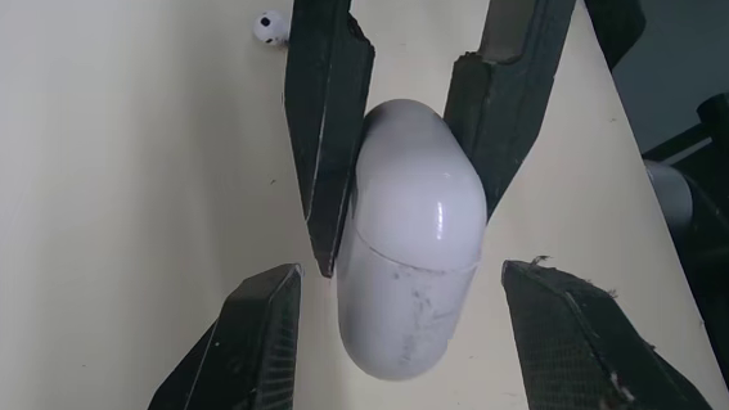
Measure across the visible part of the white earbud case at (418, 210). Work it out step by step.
Actual size ≈ 5.0 cm
Edges: (383, 379), (438, 115)
Apparent size = √((438 − 383)² + (379 − 115)²) = 270 px
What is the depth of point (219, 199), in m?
0.200
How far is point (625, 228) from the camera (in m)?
0.229
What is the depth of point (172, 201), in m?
0.197
